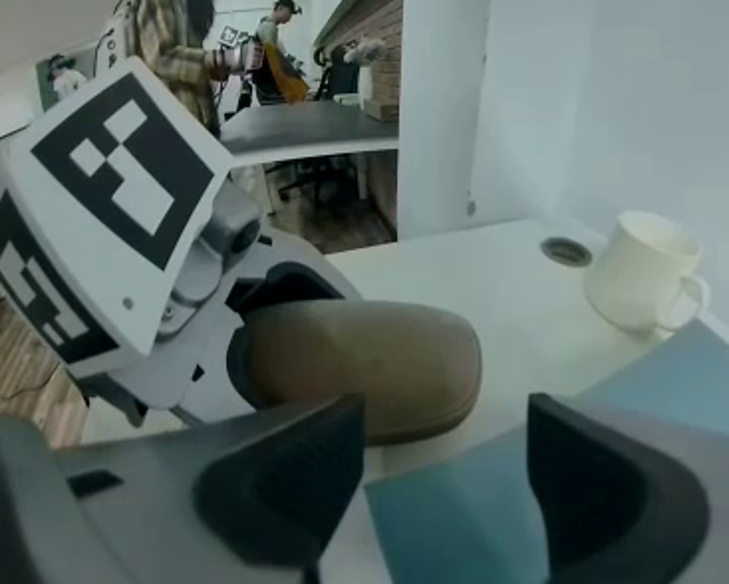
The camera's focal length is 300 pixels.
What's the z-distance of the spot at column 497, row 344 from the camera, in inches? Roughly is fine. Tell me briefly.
About 10 inches from the camera.
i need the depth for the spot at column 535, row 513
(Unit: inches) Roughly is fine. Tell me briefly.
Estimated at 4 inches.
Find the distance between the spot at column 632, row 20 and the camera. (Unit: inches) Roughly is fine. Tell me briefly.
About 8 inches from the camera.
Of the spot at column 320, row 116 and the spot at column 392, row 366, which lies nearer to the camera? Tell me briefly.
The spot at column 392, row 366, I think.
